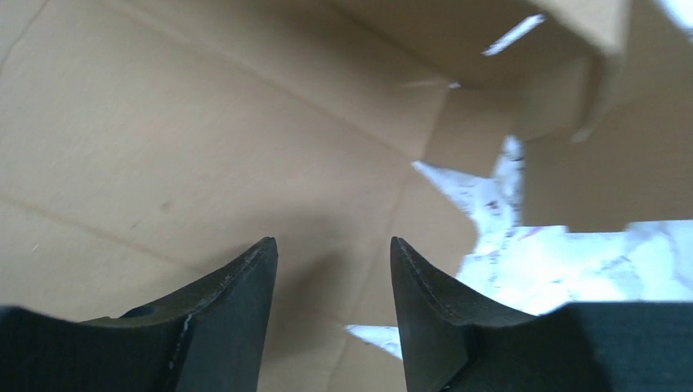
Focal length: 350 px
Between point column 230, row 265 and point column 199, row 134, the nearer to the camera turns out to be point column 230, row 265.
The depth at point column 167, row 284 is fifteen centimetres.
Looking at point column 643, row 371 and point column 281, row 285, what sits nearer the lens is point column 643, row 371.
The distance between the lens and point column 331, row 124 is eighteen centimetres.
Point column 279, row 293 lies at roughly sixteen centimetres from the camera.
In the real scene, point column 281, row 285 and point column 167, row 284 are separated by five centimetres, point to point.
